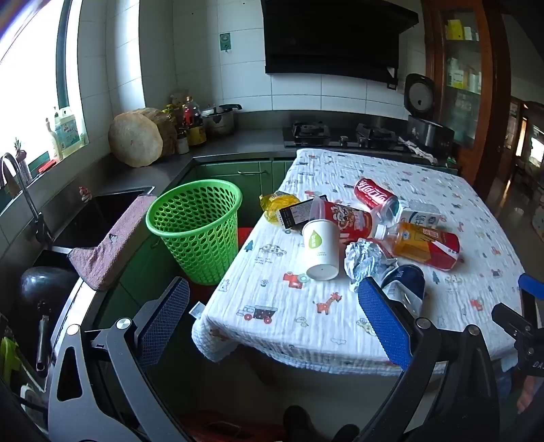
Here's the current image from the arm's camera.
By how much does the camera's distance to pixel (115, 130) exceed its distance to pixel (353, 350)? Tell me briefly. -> The camera's distance to pixel (115, 130) is greater than its distance to pixel (353, 350) by 21.1 inches.
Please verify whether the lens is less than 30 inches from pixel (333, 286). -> yes
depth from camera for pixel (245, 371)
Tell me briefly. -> The depth of pixel (245, 371) is 31.6 inches.
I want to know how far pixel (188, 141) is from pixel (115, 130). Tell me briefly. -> A straight line from pixel (188, 141) to pixel (115, 130) would be 16.6 inches long.
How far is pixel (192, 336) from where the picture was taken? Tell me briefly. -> In camera coordinates, pixel (192, 336) has a depth of 13.4 inches.
